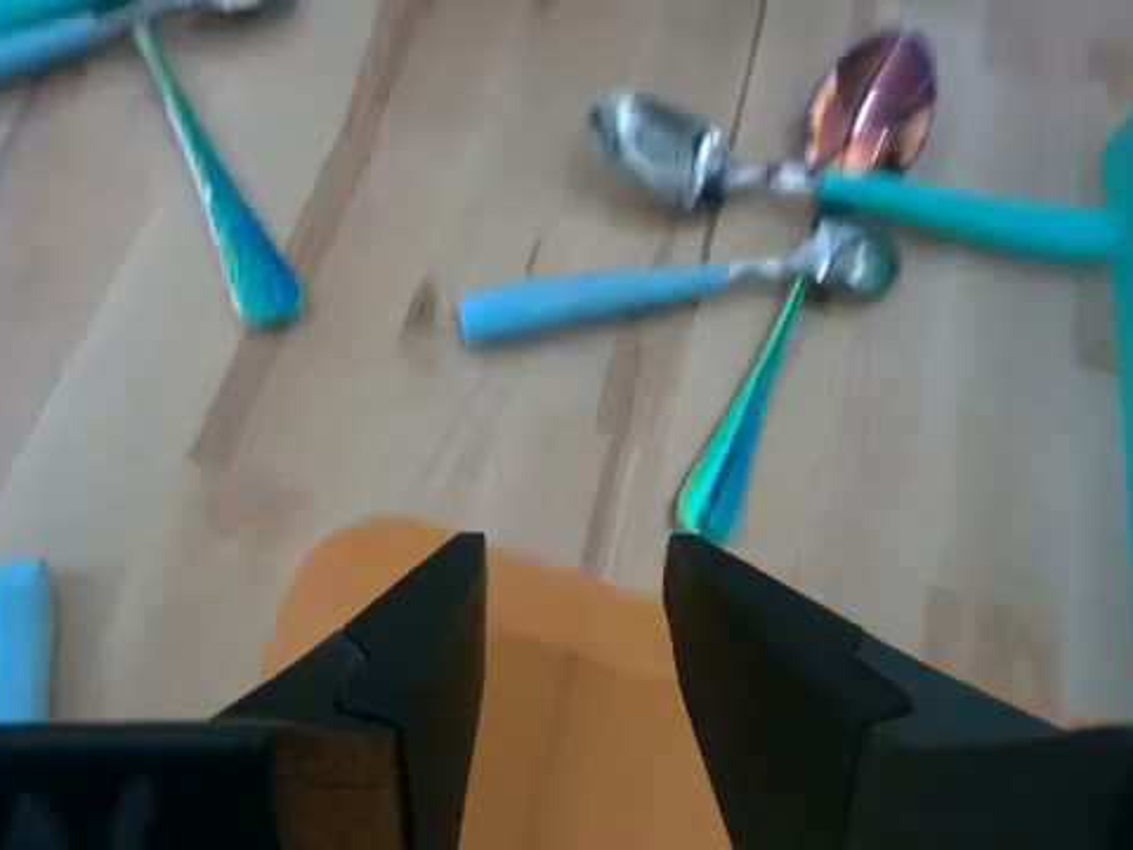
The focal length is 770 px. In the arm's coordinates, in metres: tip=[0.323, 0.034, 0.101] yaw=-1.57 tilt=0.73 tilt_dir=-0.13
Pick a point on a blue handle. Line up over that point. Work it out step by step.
Blue handle: pixel (511, 310)
Spot straight below the gripper: (505, 647)
Error right in the picture ≈ 0.001 m
Error up in the picture ≈ 0.097 m
Picture right, in the arm's axes = (cos(yaw), sin(yaw)) = (cos(-1.57), sin(-1.57)) = (0.001, -1.000)
Picture up, in the arm's axes = (-sin(yaw), cos(yaw)) = (1.000, 0.001)
Move = error right × picture right + error up × picture up = 0.001 × (0.001, -1.000) + 0.097 × (1.000, 0.001) = (0.097, -0.001) m
Goal = tip + move = (0.323, 0.034) + (0.097, -0.001) = (0.420, 0.033) m
Distance to move = √(0.097² + (-0.001)²) = 0.097 m
Lined up already (within 0.02 m)? 0.097 ≥ 0.02, so no
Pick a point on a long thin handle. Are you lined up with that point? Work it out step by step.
Long thin handle: pixel (258, 272)
Spot straight below the gripper: (505, 647)
Error right in the picture ≈ -0.076 m
Error up in the picture ≈ 0.109 m
Picture right, in the arm's axes = (cos(yaw), sin(yaw)) = (cos(-1.57), sin(-1.57)) = (0.001, -1.000)
Picture up, in the arm's axes = (-sin(yaw), cos(yaw)) = (1.000, 0.001)
Move = error right × picture right + error up × picture up = -0.076 × (0.001, -1.000) + 0.109 × (1.000, 0.001) = (0.109, 0.076) m
Goal = tip + move = (0.323, 0.034) + (0.109, 0.076) = (0.432, 0.110) m
Distance to move = √(0.109² + 0.076²) = 0.133 m
Lined up (within 0.02 m)? 0.133 ≥ 0.02, so no
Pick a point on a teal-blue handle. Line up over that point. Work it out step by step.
Teal-blue handle: pixel (1046, 232)
Spot straight below the gripper: (505, 647)
Error right in the picture ≈ 0.187 m
Error up in the picture ≈ 0.138 m
Picture right, in the arm's axes = (cos(yaw), sin(yaw)) = (cos(-1.57), sin(-1.57)) = (0.001, -1.000)
Picture up, in the arm's axes = (-sin(yaw), cos(yaw)) = (1.000, 0.001)
Move = error right × picture right + error up × picture up = 0.187 × (0.001, -1.000) + 0.138 × (1.000, 0.001) = (0.138, -0.187) m
Goal = tip + move = (0.323, 0.034) + (0.138, -0.187) = (0.461, -0.153) m
Distance to move = √(0.138² + (-0.187)²) = 0.232 m
Lined up already (within 0.02 m)? 0.232 ≥ 0.02, so no
